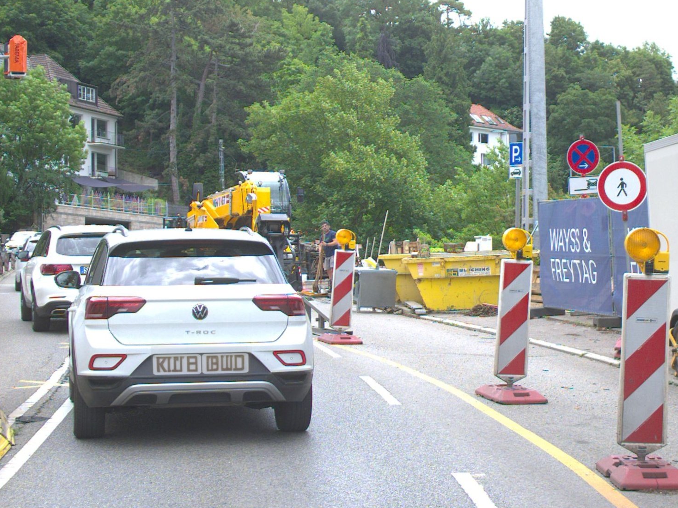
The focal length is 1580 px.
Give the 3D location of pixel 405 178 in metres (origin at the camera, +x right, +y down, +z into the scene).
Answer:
(2.98, -3.36, 71.49)

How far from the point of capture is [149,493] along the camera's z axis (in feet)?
30.7

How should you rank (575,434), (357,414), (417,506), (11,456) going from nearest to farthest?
1. (417,506)
2. (11,456)
3. (575,434)
4. (357,414)

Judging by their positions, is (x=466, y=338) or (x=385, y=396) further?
(x=466, y=338)

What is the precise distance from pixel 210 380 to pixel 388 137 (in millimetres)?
64595

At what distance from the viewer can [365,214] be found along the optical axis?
7117 cm

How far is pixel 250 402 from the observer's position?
10.8m

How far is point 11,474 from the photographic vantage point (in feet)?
33.2

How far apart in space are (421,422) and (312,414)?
5.37 ft

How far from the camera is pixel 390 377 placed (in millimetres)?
16618

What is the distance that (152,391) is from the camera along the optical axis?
35.2ft

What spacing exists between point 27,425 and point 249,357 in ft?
9.29

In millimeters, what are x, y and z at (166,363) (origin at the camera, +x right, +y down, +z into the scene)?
(-1168, 739, 10753)

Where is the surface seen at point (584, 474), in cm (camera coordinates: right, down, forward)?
(156, 140, 1005)

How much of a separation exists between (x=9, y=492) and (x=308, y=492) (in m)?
1.79

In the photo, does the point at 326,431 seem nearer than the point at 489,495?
No

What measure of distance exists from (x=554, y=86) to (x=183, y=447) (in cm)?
2313

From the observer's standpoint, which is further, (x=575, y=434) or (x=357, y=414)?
(x=357, y=414)

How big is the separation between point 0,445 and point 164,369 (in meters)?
1.25

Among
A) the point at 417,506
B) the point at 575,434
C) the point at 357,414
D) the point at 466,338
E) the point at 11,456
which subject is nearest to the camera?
the point at 417,506

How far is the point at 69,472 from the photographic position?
10263 mm

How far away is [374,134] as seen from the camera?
7471 centimetres

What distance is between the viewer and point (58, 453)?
1121 cm
